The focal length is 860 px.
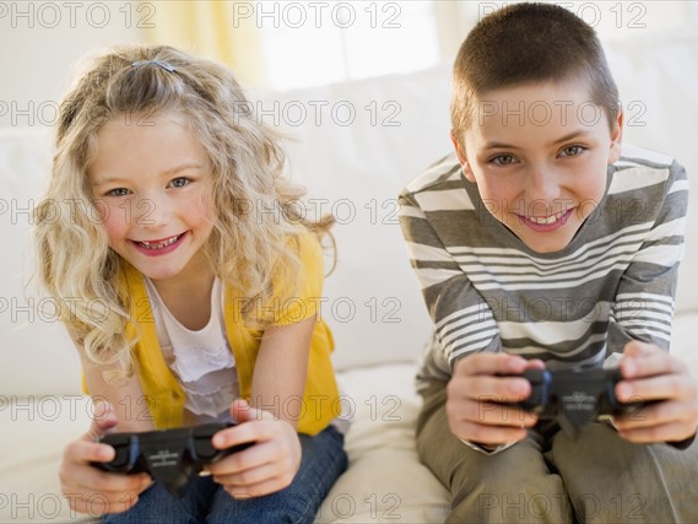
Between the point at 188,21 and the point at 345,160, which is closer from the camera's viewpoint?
the point at 345,160

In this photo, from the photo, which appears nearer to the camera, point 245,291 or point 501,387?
point 501,387

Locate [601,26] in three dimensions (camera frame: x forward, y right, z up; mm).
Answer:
(2391, 702, 655)

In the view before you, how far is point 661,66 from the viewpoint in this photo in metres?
1.51

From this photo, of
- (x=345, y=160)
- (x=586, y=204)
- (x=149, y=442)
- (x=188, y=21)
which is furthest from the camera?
(x=188, y=21)

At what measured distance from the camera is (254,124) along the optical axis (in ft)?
4.17

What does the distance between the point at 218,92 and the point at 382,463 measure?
0.57 m

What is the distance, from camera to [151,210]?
1118 millimetres

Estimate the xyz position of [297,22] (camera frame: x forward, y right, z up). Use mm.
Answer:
(2561, -153, 711)

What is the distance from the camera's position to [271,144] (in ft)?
4.29

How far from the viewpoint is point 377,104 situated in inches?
61.0

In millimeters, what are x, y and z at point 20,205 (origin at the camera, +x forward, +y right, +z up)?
(1522, -580, 100)

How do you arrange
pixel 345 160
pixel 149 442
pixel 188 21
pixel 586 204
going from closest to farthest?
pixel 149 442 → pixel 586 204 → pixel 345 160 → pixel 188 21

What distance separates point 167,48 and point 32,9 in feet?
5.39

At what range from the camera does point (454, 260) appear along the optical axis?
1.22 meters

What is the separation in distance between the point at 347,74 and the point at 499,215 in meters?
1.57

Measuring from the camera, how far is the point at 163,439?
0.88 metres

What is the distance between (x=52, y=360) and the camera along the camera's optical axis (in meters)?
1.51

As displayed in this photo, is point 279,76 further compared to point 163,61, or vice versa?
point 279,76

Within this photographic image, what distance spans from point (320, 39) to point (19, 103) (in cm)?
98

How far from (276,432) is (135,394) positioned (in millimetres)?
327

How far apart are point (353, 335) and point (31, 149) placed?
675 mm

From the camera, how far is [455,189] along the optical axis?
4.01ft
